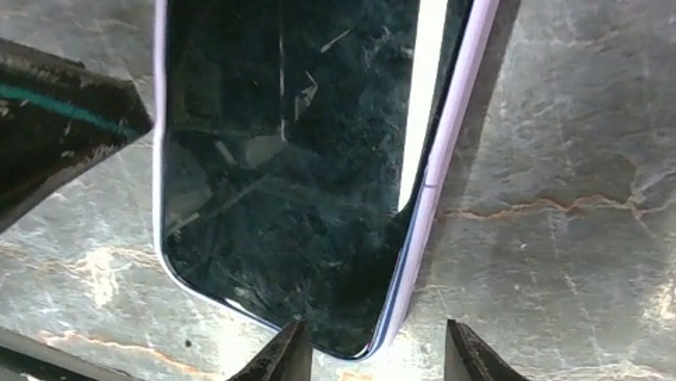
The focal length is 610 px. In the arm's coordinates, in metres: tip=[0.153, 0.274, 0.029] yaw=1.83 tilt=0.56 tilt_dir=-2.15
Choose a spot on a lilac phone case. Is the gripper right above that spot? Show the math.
Lilac phone case: at (438, 170)
Spot straight below the gripper: (390, 318)
Offset right in the image ≈ 0.012 m
Offset up in the image ≈ 0.042 m
Image right, in the arm's axes = (cos(yaw), sin(yaw)) = (cos(1.83), sin(1.83)) = (-0.256, 0.967)
Image up, in the arm's axes = (-sin(yaw), cos(yaw)) = (-0.967, -0.256)
Move = offset right × image right + offset up × image up = 0.012 × (-0.256, 0.967) + 0.042 × (-0.967, -0.256) = (-0.044, 0.001) m
New position = tip + move = (0.153, 0.274) + (-0.044, 0.001) = (0.109, 0.275) m
Distance to move = √((-0.044)² + 0.001²) = 0.044 m
Lined up (within 0.02 m)? 0.044 ≥ 0.02, so no
